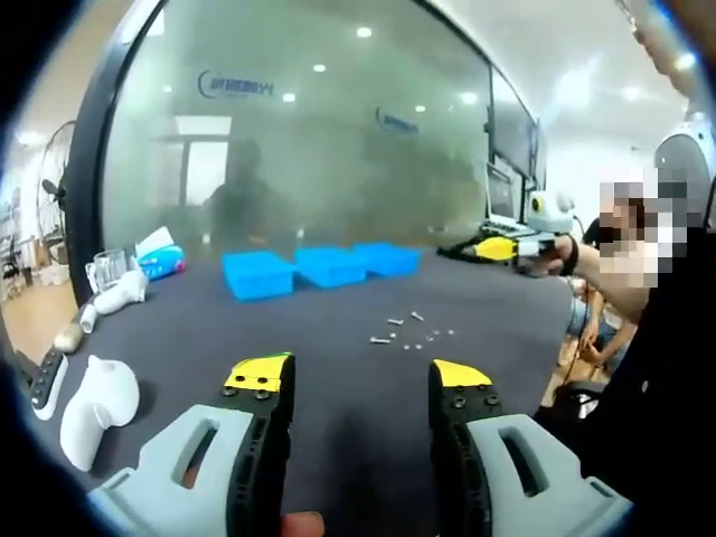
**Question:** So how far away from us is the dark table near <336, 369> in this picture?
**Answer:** 26.6 centimetres.

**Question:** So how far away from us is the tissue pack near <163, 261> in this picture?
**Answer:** 42.2 centimetres.

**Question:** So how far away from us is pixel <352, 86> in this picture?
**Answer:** 71.9 centimetres.

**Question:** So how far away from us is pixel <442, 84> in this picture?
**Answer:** 97.5 centimetres.

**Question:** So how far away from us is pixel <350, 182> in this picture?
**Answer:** 78.2 centimetres.

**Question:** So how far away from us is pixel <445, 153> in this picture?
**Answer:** 104.8 centimetres.

